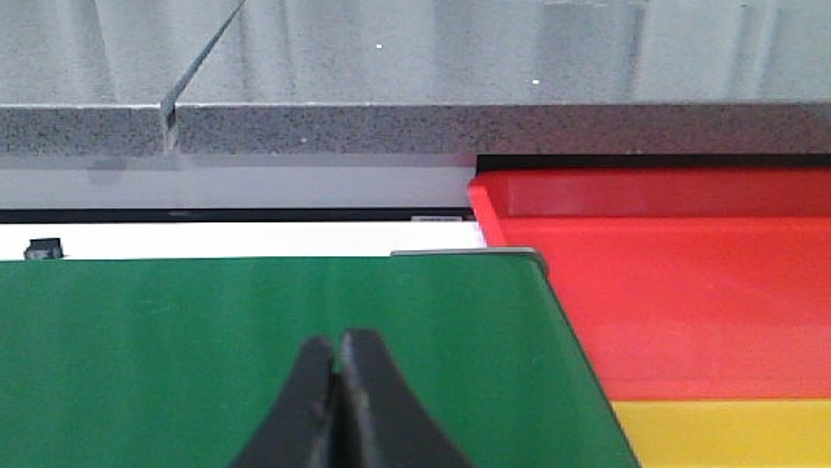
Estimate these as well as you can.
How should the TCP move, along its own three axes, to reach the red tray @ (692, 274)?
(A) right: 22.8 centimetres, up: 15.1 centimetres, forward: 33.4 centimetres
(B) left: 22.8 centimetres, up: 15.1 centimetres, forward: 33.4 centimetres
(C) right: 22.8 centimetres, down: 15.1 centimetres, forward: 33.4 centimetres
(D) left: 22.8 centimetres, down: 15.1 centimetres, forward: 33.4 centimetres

(C) right: 22.8 centimetres, down: 15.1 centimetres, forward: 33.4 centimetres

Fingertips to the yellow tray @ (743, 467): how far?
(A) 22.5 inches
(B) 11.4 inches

(B) 11.4 inches

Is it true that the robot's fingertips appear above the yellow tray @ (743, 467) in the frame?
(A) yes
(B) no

(A) yes

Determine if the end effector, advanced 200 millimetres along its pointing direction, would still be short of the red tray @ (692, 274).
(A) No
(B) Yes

(B) Yes

